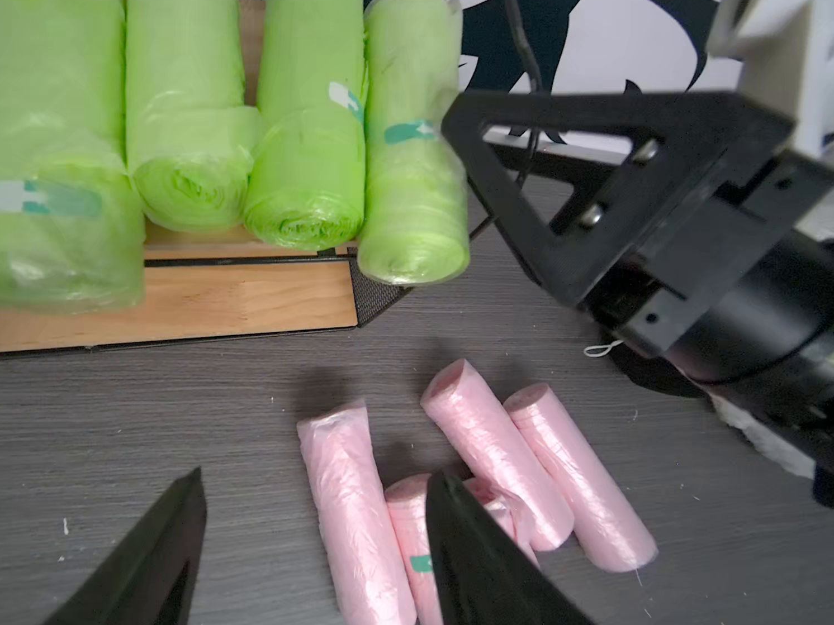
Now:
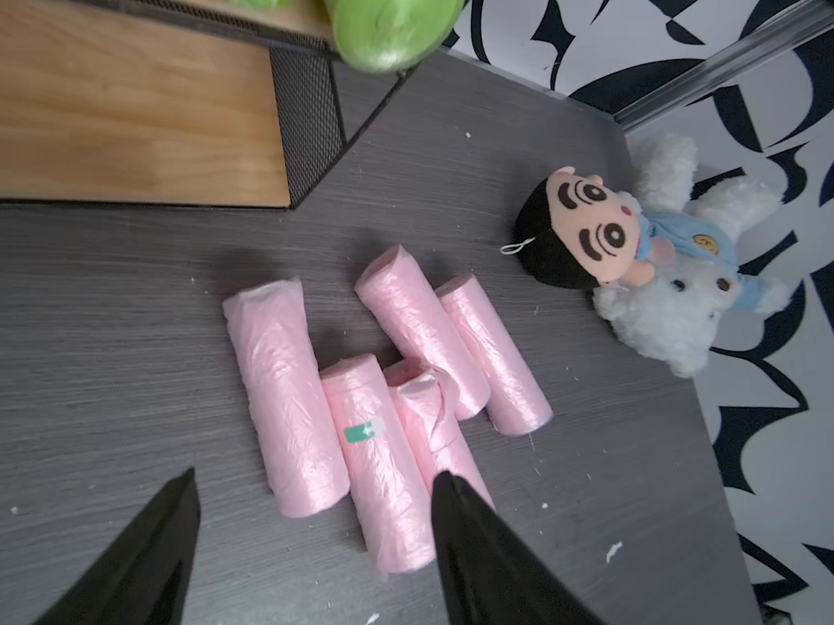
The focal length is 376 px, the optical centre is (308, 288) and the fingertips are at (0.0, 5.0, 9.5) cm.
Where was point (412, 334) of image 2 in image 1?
[480, 456]
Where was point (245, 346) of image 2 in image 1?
[315, 470]
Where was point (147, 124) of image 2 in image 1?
[238, 269]
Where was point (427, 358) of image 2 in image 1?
[498, 482]
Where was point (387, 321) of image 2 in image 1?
[455, 439]
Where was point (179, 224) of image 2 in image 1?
[262, 349]
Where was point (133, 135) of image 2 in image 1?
[227, 280]
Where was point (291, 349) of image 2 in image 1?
[356, 477]
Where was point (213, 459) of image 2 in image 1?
[288, 572]
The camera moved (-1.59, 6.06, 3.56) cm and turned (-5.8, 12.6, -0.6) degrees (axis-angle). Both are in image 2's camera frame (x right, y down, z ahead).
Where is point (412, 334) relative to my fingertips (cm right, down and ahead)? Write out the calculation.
In image 1: (480, 456)
Lens distortion: small, but non-square pixels can throw off triangulation
Depth ≈ 30.2 cm
Right of the camera ≈ 8.3 cm
Down from the camera ≈ 3.5 cm
Offset = (right, down, depth) - fingertips = (8.3, 3.5, 30.2) - (0.0, 5.0, 9.5) = (8.3, -1.5, 20.7) cm
Between the fingers? no
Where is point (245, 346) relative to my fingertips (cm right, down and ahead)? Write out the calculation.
In image 1: (315, 470)
Lens distortion: small, but non-square pixels can throw off triangulation
Depth ≈ 24.1 cm
Right of the camera ≈ -4.0 cm
Down from the camera ≈ 3.5 cm
Offset = (right, down, depth) - fingertips = (-4.0, 3.5, 24.1) - (0.0, 5.0, 9.5) = (-4.0, -1.5, 14.6) cm
Between the fingers? no
